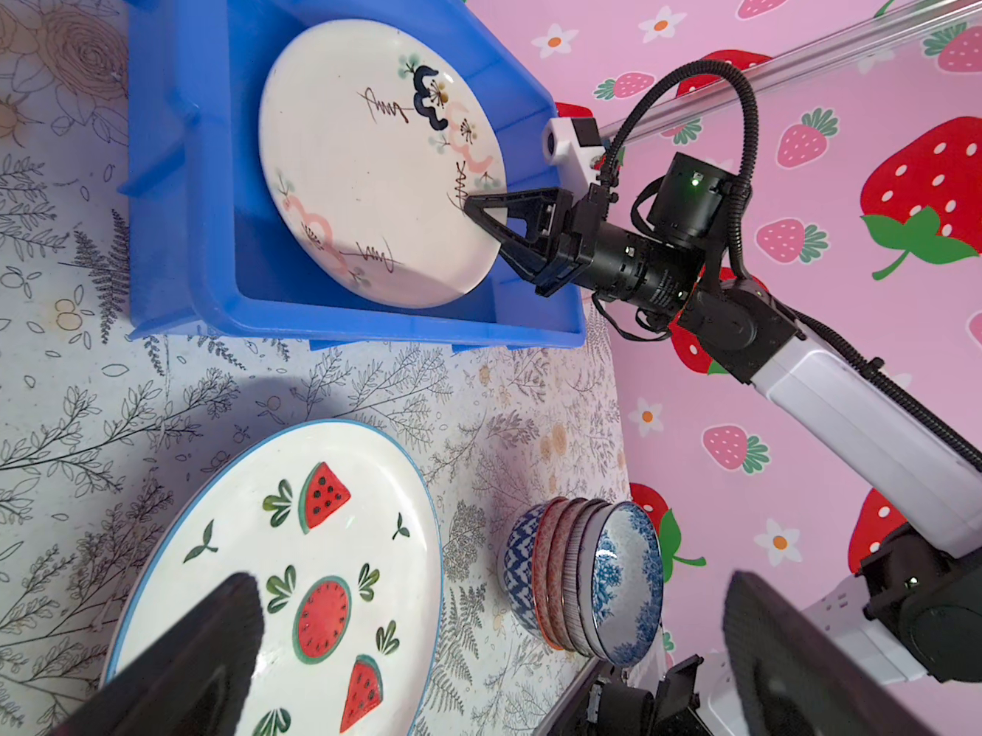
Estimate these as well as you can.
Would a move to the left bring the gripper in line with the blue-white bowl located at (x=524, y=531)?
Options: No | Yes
No
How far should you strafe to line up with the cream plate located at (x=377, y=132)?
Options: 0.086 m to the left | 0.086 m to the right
0.086 m to the left
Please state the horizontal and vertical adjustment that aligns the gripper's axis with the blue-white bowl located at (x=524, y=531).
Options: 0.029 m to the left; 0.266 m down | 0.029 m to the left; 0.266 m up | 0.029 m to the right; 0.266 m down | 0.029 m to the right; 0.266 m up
0.029 m to the right; 0.266 m down
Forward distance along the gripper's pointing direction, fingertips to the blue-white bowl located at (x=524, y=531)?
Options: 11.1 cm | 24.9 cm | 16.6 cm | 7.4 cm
24.9 cm
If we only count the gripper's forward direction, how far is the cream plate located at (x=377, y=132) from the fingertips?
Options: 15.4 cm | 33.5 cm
33.5 cm
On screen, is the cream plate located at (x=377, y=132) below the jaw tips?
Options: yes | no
no
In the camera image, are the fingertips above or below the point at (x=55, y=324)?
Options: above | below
below
